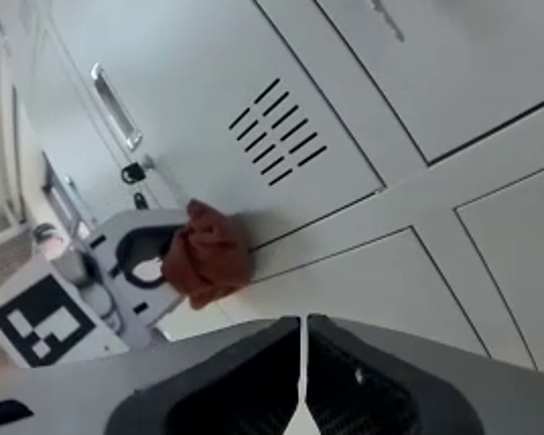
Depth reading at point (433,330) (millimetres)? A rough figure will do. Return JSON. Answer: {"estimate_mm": 220}
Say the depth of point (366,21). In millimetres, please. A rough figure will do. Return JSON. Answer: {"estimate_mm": 139}
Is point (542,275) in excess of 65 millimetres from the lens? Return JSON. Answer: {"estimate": true}
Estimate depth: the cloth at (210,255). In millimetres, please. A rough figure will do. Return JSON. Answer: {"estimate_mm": 251}
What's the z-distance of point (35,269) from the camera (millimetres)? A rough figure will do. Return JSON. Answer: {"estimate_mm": 190}
